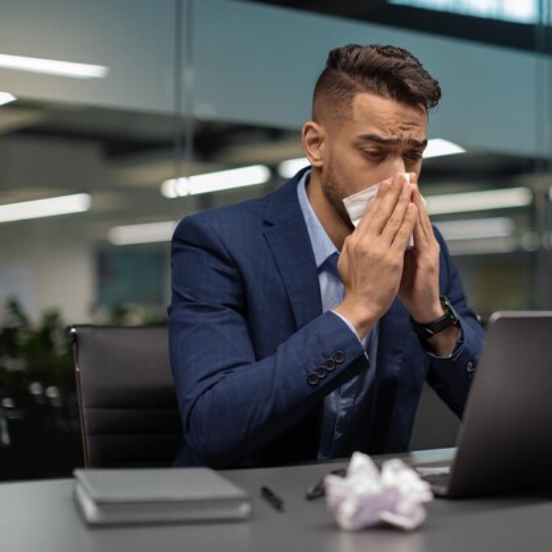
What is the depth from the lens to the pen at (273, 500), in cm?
131.2
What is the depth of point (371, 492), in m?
1.119
